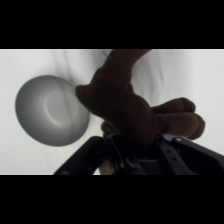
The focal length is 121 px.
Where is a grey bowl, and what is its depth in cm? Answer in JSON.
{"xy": [50, 111], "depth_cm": 33.9}
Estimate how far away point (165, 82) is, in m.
0.32
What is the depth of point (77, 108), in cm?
33.9
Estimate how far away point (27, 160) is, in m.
0.39
